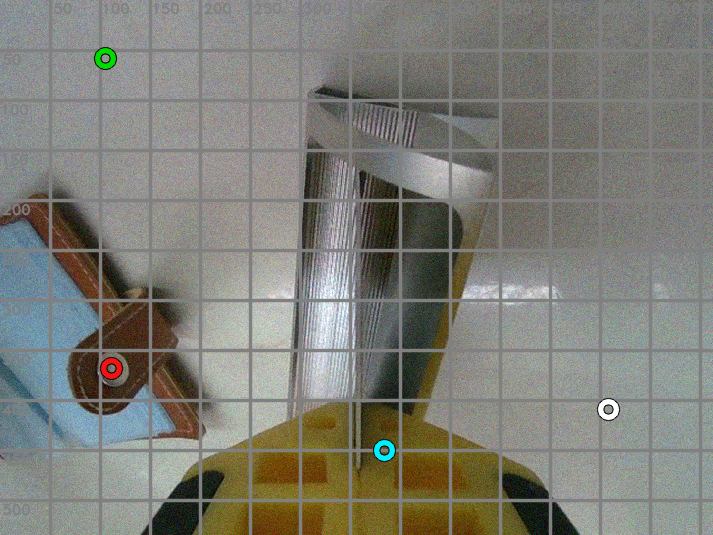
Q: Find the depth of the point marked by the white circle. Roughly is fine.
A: Approximately 12 cm.
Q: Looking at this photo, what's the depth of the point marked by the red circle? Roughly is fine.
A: Around 12 cm.
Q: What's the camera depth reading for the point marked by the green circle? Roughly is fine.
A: It's roughly 12 cm from the lens.
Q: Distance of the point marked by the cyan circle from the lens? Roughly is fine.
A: Around 7 cm.
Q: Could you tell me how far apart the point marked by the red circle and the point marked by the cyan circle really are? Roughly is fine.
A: Around 9 cm, point to point.
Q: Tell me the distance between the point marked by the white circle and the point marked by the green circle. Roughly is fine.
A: My estimate is 17 cm.
